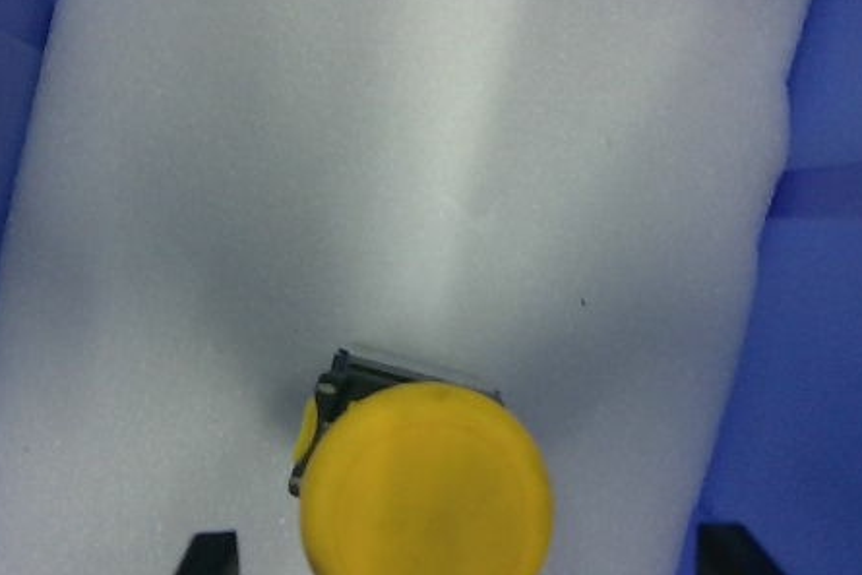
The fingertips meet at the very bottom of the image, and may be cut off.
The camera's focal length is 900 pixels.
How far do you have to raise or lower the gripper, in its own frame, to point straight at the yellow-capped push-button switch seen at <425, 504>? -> 20 millimeters up
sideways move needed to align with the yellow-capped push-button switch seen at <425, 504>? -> 7 millimeters to the left
